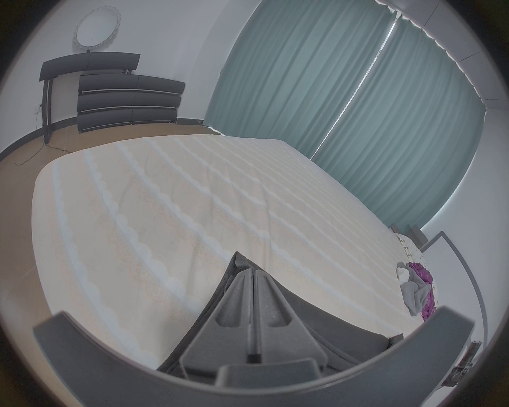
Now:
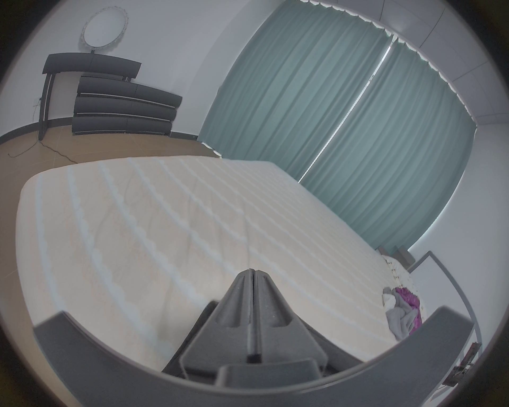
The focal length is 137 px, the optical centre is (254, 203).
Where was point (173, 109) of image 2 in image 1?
[177, 96]
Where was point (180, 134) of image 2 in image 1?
[186, 120]
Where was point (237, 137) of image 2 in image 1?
[245, 118]
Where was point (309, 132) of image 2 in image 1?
[317, 108]
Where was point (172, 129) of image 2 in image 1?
[178, 116]
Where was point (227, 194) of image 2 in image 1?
[242, 166]
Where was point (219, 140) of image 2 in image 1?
[225, 122]
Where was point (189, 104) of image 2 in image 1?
[192, 89]
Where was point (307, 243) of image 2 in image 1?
[322, 212]
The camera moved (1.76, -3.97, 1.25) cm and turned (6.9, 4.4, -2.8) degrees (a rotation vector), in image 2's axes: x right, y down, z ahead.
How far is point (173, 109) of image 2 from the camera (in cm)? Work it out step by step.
Same point in image 1: (177, 96)
Lens distortion: too large to triangulate
Depth by eye ≈ 145.8 cm
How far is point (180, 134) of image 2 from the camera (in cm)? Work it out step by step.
Same point in image 1: (186, 120)
Lens distortion: too large to triangulate
Depth by eye ≈ 177.4 cm
